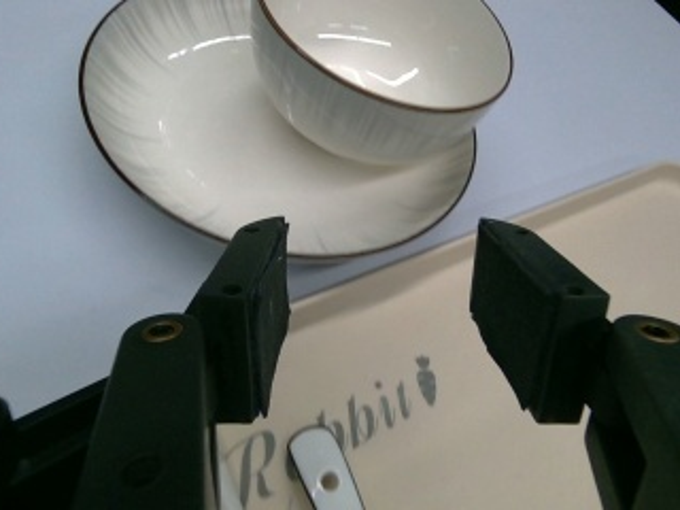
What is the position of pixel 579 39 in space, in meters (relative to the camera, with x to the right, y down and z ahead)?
(0.195, -0.176, 0.369)

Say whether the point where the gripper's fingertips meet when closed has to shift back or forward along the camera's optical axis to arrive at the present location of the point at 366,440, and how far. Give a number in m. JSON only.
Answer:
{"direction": "forward", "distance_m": 0.059}

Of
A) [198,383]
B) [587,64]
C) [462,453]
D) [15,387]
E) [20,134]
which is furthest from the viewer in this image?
[587,64]

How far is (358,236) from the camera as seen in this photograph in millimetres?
204

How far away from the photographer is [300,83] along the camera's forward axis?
0.173 m

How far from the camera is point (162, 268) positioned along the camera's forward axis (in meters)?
0.188

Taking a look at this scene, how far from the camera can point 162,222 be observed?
0.650ft

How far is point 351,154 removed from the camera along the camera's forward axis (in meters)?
0.198

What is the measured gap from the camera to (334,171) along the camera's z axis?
22.8 cm

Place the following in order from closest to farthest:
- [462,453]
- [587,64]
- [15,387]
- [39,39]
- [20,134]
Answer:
1. [15,387]
2. [462,453]
3. [20,134]
4. [39,39]
5. [587,64]

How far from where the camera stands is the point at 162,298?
182mm

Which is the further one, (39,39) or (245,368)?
(39,39)

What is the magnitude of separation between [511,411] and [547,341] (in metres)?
0.134

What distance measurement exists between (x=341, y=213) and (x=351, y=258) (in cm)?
4.4

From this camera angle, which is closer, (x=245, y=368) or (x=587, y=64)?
(x=245, y=368)

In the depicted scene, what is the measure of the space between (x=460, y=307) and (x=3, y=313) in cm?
18.0

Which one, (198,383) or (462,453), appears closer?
(198,383)

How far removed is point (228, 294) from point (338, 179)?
0.154m

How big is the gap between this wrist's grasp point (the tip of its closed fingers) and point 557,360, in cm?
4.6

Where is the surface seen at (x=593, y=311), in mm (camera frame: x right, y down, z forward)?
(41, 9, 73)

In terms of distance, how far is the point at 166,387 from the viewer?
0.201ft

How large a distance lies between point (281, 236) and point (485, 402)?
0.136 meters

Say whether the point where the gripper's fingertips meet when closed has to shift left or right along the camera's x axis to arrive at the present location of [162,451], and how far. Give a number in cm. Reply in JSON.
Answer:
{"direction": "left", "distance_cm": 3.2}

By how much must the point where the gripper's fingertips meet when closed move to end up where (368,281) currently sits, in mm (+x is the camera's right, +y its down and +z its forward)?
(0, 4, 81)

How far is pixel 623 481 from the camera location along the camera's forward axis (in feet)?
0.209

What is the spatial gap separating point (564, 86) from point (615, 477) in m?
0.330

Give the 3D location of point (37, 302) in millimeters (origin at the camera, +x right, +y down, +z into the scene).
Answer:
(-110, 17, 169)
